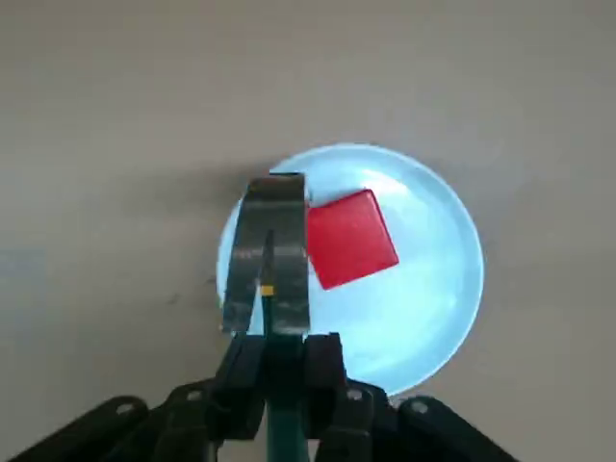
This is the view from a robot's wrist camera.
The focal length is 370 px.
The plate @ 423,298 appears at a camera distance of 27.5 centimeters.
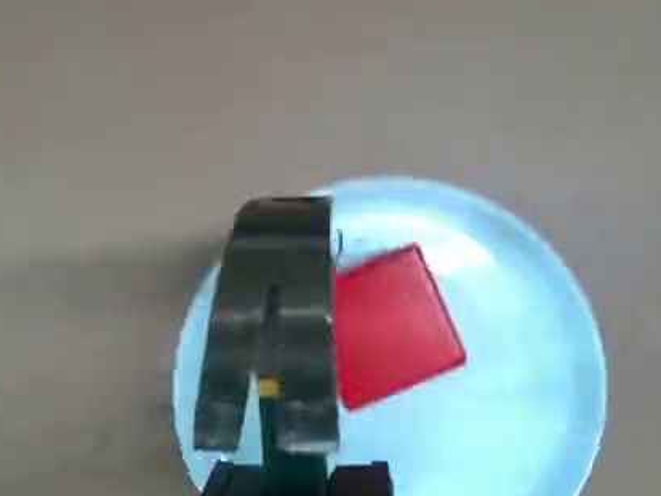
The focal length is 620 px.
The red cube @ 392,325 appears at a camera distance of 22.6 centimeters.
